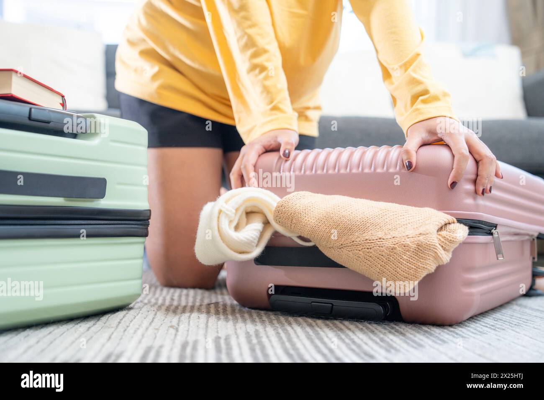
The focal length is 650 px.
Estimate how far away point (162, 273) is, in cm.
146.7
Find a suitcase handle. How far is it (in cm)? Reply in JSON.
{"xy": [333, 303], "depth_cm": 101.8}
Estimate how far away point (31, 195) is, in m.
0.922
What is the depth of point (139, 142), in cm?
105.7
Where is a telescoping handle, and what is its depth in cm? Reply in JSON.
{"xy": [328, 307], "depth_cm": 102.2}
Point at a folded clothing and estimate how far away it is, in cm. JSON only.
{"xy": [373, 234], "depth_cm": 92.9}
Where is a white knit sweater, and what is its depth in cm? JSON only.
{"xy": [238, 226], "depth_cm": 103.8}
